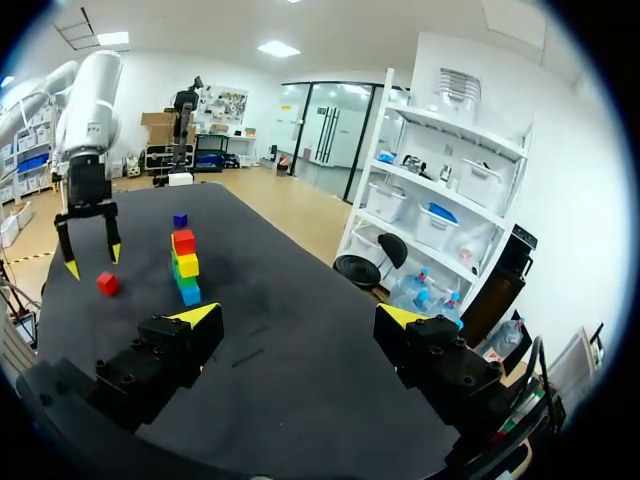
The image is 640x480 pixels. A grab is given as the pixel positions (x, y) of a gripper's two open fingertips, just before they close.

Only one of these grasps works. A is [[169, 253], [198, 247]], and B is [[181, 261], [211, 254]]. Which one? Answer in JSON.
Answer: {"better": "A", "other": "slips"}

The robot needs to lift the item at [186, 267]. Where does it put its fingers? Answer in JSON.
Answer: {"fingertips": [[169, 254], [199, 248]]}

